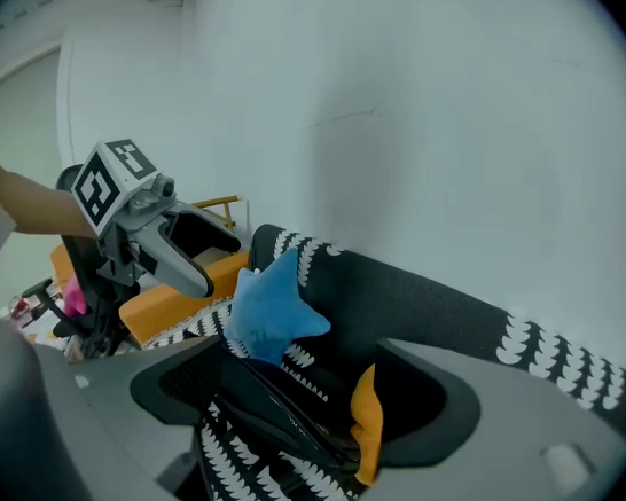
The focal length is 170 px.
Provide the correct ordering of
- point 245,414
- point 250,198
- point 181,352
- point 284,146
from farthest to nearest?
point 250,198, point 284,146, point 245,414, point 181,352

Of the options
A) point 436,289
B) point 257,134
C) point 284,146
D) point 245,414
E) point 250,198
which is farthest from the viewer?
point 250,198

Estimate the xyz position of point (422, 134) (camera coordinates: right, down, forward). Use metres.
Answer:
(0.170, -0.178, 0.218)

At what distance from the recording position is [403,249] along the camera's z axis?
0.311 metres

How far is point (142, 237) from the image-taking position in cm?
11.8

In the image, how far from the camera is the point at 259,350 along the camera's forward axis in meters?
0.364

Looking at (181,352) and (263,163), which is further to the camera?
(263,163)

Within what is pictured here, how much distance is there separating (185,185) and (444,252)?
56.51 inches

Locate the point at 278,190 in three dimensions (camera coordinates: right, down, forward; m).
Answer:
(-0.113, -0.197, 0.546)

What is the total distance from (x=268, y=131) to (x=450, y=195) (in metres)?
0.505

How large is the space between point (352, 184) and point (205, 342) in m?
0.355

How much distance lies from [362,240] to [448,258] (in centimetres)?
17.4

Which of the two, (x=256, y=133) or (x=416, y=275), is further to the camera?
(x=256, y=133)

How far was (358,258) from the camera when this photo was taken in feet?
1.234

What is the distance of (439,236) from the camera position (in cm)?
25.4

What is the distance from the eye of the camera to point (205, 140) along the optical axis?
93.9 centimetres

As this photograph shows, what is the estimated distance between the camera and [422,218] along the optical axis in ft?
0.877

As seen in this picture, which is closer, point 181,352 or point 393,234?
point 181,352

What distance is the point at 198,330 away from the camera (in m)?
0.496

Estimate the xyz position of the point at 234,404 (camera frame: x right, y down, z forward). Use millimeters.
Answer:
(-120, 242, 200)

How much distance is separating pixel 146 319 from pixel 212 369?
63.2 cm

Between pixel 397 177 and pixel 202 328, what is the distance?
0.704 meters

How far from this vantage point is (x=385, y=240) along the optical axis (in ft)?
1.095
